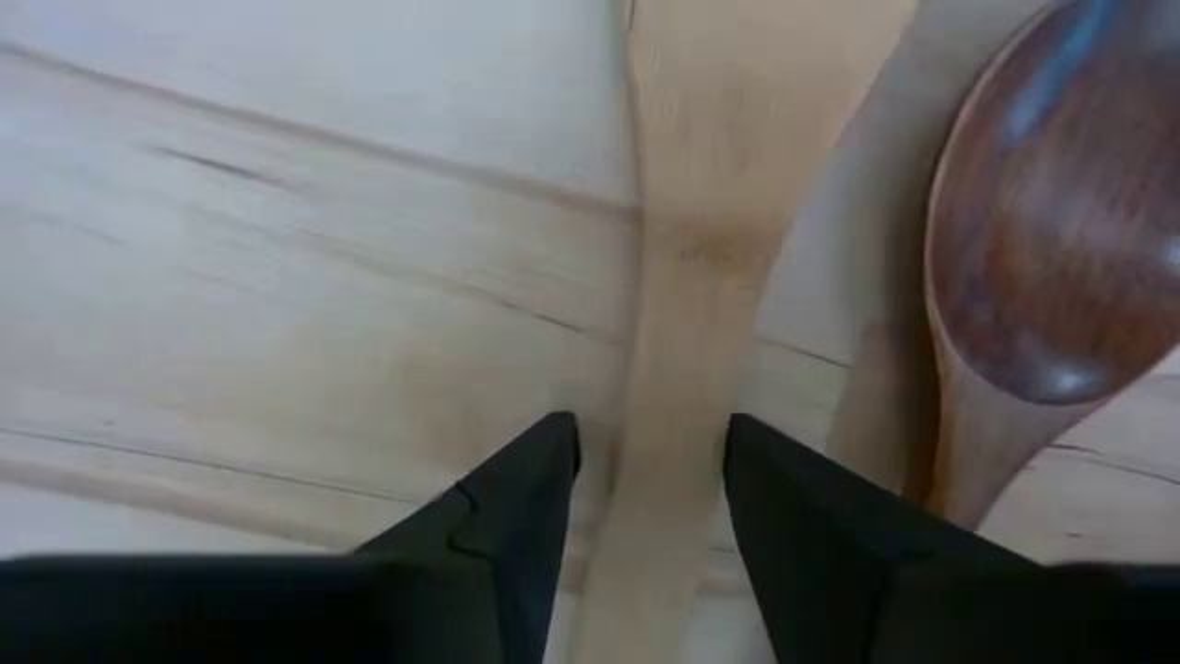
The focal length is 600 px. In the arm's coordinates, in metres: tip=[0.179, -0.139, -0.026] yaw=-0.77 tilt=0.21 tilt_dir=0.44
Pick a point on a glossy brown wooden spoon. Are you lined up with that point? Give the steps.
Glossy brown wooden spoon: pixel (1051, 240)
Spot straight below the gripper: (648, 436)
Error right in the picture: about 0.056 m
Error up in the picture: about 0.035 m
Picture right, in the arm's axes = (cos(yaw), sin(yaw)) = (cos(-0.77), sin(-0.77)) = (0.718, -0.696)
Picture up, in the arm's axes = (-sin(yaw), cos(yaw)) = (0.696, 0.718)
Move = error right * picture right + error up * picture up = 0.056 * (0.718, -0.696) + 0.035 * (0.696, 0.718) = (0.065, -0.014) m
New position = tip + move = (0.179, -0.139) + (0.065, -0.014) = (0.244, -0.153) m
Distance to move = sqrt(0.065^2 + (-0.014)^2) = 0.066 m
Lined up (within 0.02 m)? 0.066 >= 0.02, so no
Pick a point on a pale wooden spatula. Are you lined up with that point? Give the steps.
Pale wooden spatula: pixel (692, 294)
Spot straight below the gripper: (648, 436)
Error right in the picture: about 0.005 m
Error up in the picture: about 0.027 m
Picture right, in the arm's axes = (cos(yaw), sin(yaw)) = (cos(-0.77), sin(-0.77)) = (0.718, -0.696)
Picture up, in the arm's axes = (-sin(yaw), cos(yaw)) = (0.696, 0.718)
Move = error right * picture right + error up * picture up = 0.005 * (0.718, -0.696) + 0.027 * (0.696, 0.718) = (0.022, 0.016) m
New position = tip + move = (0.179, -0.139) + (0.022, 0.016) = (0.201, -0.123) m
Distance to move = sqrt(0.022^2 + 0.016^2) = 0.027 m
Lined up (within 0.02 m)? 0.027 >= 0.02, so no
